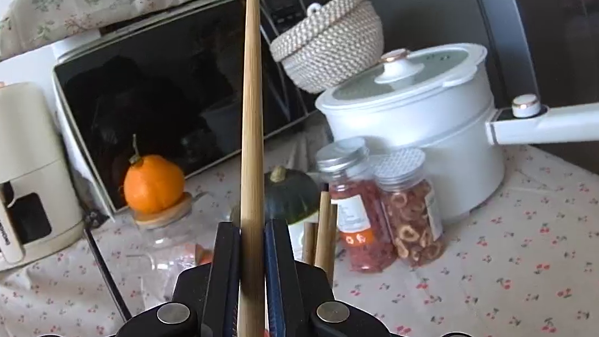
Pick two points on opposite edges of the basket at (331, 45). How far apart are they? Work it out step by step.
Real size ≈ 15.9 cm
Edges: (283, 66), (378, 16)
Size in pixels = √((378 − 283)² + (66 − 16)²) = 107 px
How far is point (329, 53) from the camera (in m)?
0.535
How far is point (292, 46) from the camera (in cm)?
55.0
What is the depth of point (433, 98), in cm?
39.1
